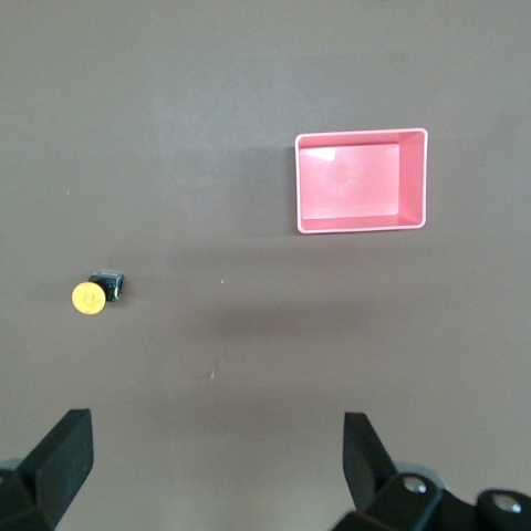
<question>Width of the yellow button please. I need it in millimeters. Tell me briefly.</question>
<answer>I'd put it at 40 mm.</answer>
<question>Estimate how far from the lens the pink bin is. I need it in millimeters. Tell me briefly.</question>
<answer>The depth is 541 mm.</answer>
